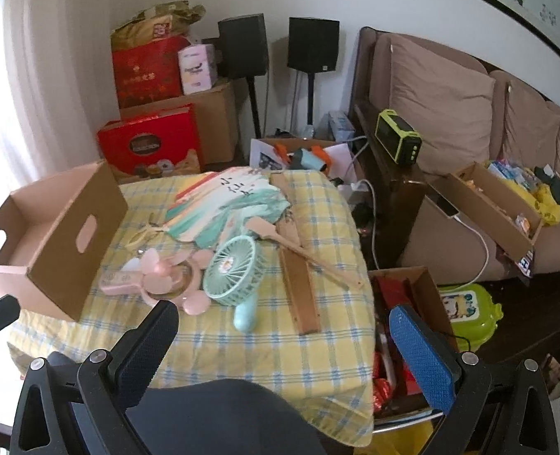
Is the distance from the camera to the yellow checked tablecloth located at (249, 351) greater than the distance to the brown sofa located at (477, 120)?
Nope
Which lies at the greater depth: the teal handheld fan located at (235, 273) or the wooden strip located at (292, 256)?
The wooden strip
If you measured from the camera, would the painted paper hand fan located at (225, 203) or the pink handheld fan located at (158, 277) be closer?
The pink handheld fan
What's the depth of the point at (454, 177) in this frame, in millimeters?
About 653 millimeters
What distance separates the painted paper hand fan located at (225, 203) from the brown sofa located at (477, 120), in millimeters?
About 1018 millimeters
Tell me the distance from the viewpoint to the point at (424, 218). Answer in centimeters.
About 65 centimeters
